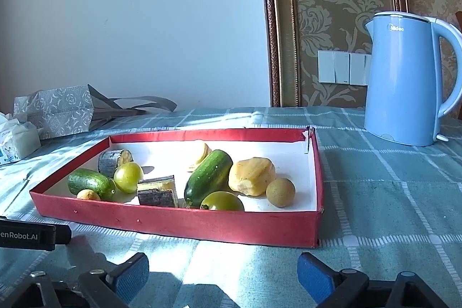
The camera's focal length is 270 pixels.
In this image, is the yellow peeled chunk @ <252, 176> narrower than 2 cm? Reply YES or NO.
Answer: NO
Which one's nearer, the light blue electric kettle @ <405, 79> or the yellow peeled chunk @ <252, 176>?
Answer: The yellow peeled chunk
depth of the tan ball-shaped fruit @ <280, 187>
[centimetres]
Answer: 24.0 cm
